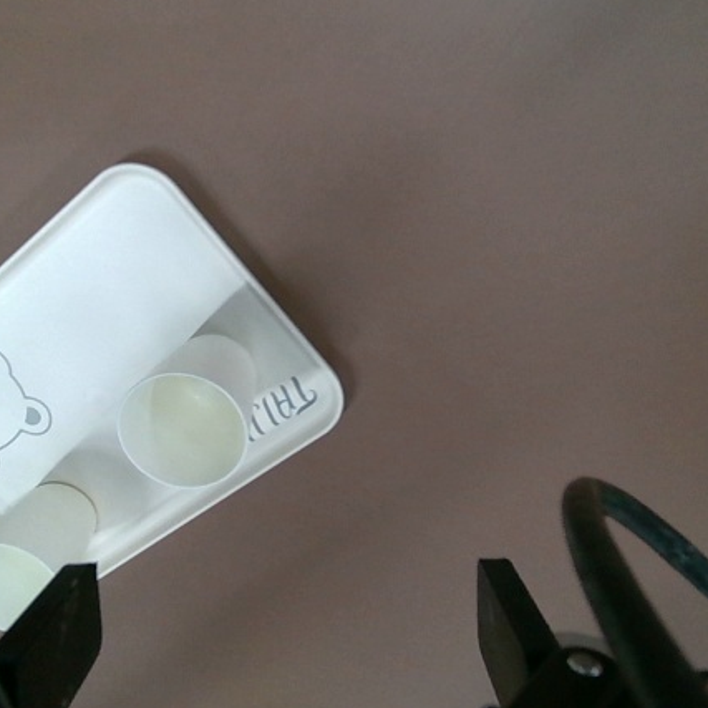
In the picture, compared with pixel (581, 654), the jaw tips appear higher.
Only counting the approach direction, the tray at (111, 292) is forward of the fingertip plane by 0.265 metres.
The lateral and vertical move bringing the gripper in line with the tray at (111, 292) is 0.129 metres to the left and 0.058 metres up.
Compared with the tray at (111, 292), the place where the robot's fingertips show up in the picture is lower.
